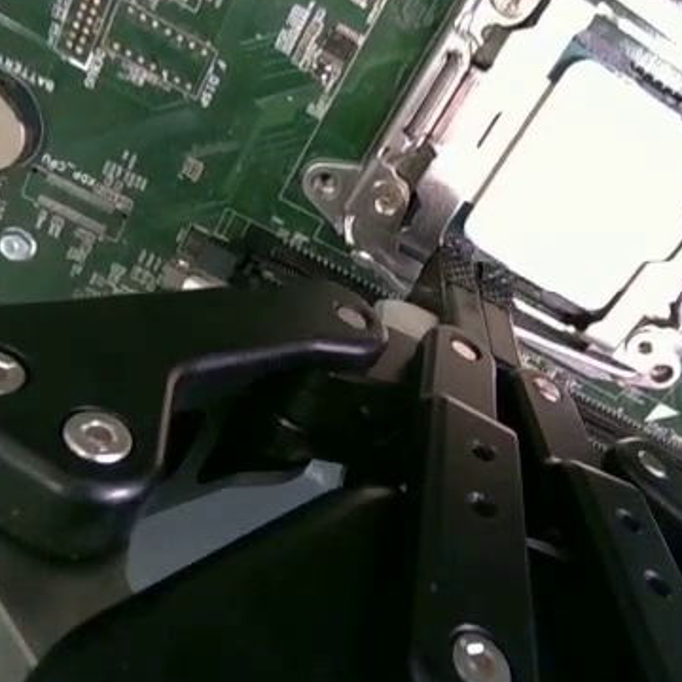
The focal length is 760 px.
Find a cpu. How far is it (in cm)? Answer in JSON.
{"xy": [612, 182], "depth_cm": 15.3}
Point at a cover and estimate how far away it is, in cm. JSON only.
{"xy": [423, 114], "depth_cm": 14.7}
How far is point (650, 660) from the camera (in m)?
0.071
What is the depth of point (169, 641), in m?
0.061
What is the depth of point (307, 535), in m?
0.078
